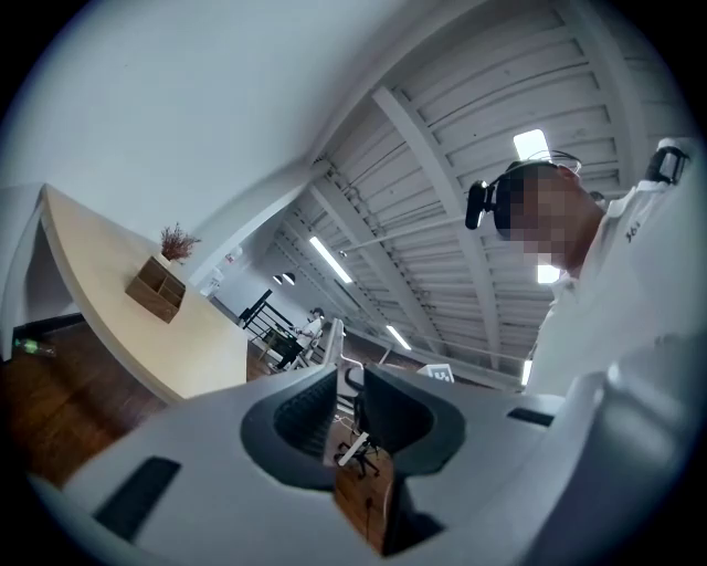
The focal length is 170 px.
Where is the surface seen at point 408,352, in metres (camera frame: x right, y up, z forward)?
(1.516, -1.906, 4.229)

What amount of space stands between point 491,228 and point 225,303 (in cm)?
592.6

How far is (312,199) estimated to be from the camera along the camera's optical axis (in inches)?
116.19

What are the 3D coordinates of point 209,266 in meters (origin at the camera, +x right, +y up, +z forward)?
(-1.603, 0.171, 1.535)

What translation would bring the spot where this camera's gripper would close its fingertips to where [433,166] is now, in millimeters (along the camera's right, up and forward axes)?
(673, 1029, 1049)

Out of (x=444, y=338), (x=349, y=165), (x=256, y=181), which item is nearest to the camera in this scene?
(x=256, y=181)

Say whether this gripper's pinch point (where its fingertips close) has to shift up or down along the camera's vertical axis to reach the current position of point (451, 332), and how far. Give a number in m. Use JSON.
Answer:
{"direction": "down", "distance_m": 1.103}

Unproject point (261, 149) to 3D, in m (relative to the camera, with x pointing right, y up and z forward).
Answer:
(-0.708, 1.031, 1.001)

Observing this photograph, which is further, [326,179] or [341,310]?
[341,310]

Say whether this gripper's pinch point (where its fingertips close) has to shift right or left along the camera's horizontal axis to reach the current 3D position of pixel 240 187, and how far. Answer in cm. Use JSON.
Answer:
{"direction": "left", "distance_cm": 105.1}

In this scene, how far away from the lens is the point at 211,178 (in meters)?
0.835

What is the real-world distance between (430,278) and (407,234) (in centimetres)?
89.7

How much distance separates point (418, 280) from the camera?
2.932m

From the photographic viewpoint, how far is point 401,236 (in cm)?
239.2

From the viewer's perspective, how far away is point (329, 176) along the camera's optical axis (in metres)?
2.269

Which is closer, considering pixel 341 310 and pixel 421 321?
pixel 421 321

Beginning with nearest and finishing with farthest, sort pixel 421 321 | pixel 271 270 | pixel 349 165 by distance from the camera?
pixel 349 165
pixel 421 321
pixel 271 270

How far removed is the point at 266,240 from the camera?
4.350 meters

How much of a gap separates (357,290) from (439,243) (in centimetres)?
270.8

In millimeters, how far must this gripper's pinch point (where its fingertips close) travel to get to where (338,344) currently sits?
187

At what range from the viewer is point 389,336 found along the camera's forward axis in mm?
4390

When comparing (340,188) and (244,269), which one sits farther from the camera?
(244,269)

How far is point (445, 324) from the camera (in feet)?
11.087

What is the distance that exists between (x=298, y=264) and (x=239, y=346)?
4.247m

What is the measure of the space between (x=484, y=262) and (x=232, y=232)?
2.809 meters

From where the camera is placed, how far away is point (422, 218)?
1.965 meters

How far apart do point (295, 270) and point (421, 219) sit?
409.3cm
